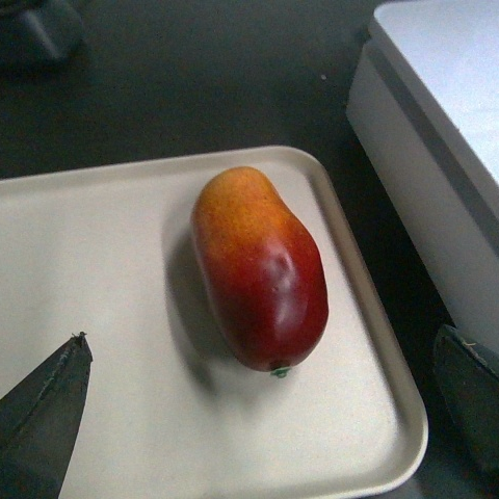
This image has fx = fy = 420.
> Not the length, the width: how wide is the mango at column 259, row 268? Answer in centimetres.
5.7 centimetres
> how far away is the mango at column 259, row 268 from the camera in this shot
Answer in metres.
0.186 metres
